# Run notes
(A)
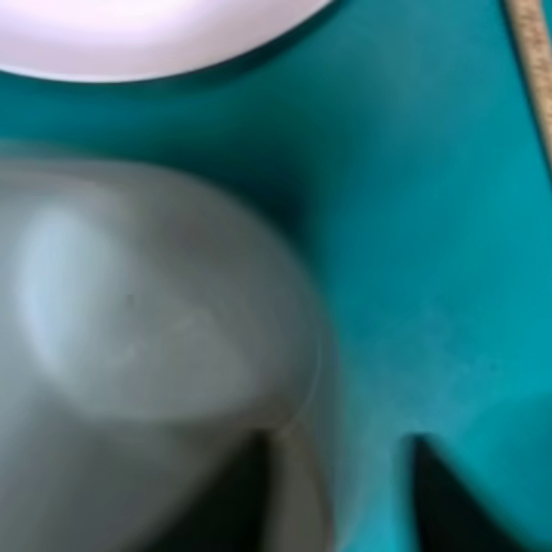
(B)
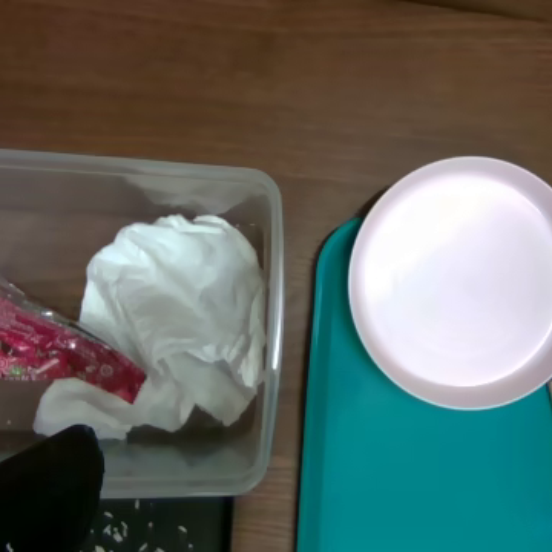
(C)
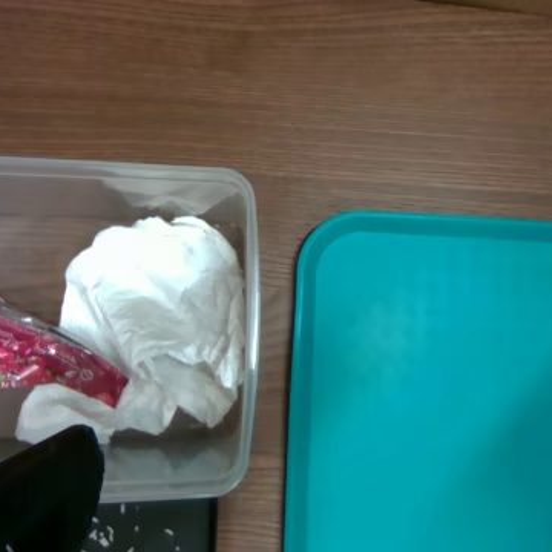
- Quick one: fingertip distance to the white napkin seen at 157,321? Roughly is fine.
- Estimated at 279 millimetres.
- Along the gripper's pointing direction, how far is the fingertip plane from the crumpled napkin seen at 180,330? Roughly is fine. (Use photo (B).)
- Roughly 222 millimetres.
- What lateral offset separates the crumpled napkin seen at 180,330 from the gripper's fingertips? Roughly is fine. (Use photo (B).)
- Estimate: 112 millimetres left.
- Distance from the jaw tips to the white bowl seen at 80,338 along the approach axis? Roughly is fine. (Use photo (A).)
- Around 48 millimetres to go.
